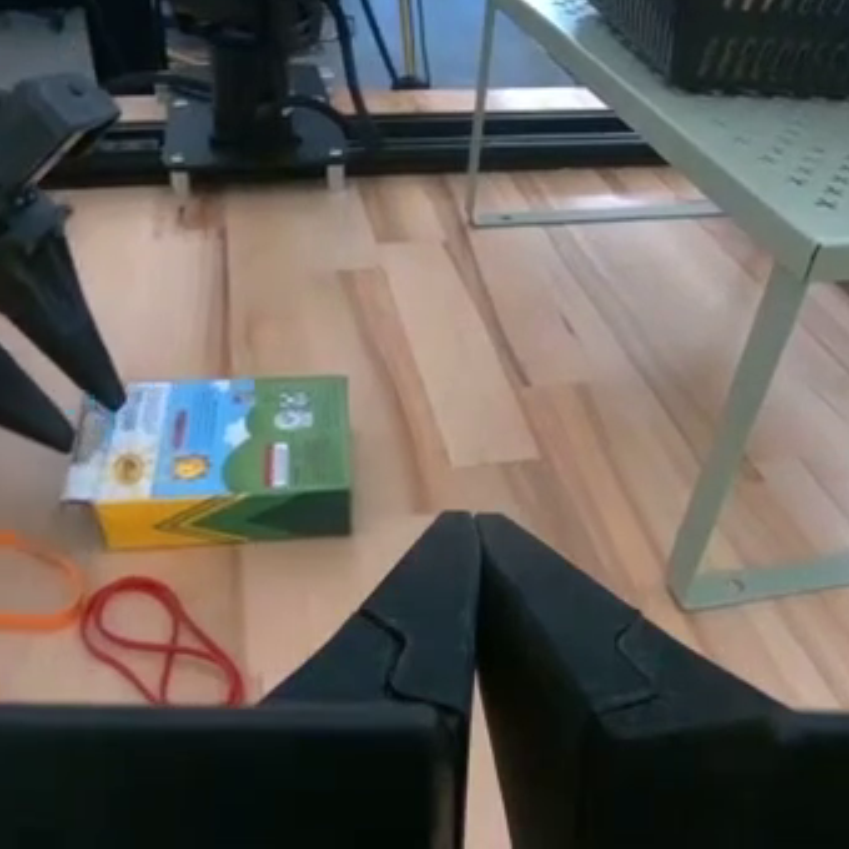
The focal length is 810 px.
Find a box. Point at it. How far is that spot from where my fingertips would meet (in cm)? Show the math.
Where the fingertips would meet: at (485, 543), depth ≈ 10.9 cm
Box: at (211, 465), depth ≈ 31.3 cm
Ahead = object depth − fingertip depth = 31.3 − 10.9 = 20.4 cm
Right of the fingertips ≈ -8.6 cm
Down from the fingertips ≈ 0.5 cm
Total distance = √(ahead² + right² + down²) = √(20.4² + (-8.6)² + 0.5²) = 22.1 cm
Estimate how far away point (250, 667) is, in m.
0.278
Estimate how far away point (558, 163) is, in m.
0.619
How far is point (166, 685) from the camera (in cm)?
27.1
